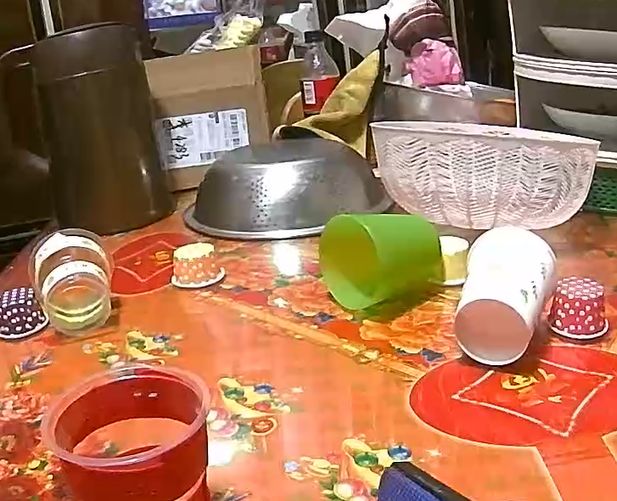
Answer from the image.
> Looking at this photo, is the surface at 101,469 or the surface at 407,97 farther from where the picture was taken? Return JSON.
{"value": "surface at 407,97"}
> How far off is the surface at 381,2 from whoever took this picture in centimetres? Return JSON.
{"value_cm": 132.3}
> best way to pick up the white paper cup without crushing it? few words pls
Grip gently around its sides
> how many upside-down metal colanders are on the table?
There is one metal colander upside down on the table.
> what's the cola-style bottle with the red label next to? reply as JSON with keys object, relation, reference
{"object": "bottle with red label", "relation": "next to", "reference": "cardboard box"}
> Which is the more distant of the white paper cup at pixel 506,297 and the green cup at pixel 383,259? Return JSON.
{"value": "green cup"}
